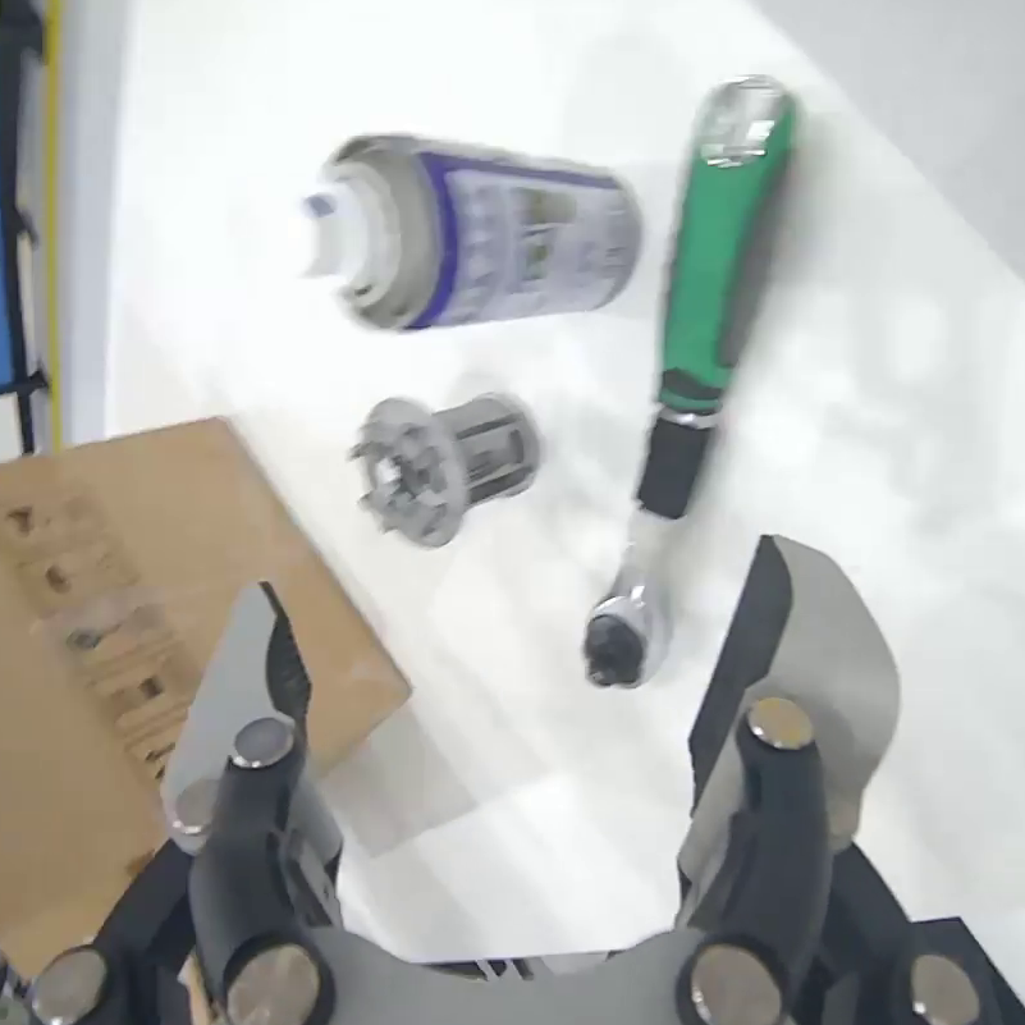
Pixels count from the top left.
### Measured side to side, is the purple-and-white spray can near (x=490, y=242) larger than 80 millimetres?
No

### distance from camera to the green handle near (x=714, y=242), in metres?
Roughly 0.170 metres

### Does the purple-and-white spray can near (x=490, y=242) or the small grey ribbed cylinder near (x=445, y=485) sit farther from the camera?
The small grey ribbed cylinder

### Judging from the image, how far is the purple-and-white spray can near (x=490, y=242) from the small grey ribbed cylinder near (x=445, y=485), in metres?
Roughly 0.094 metres

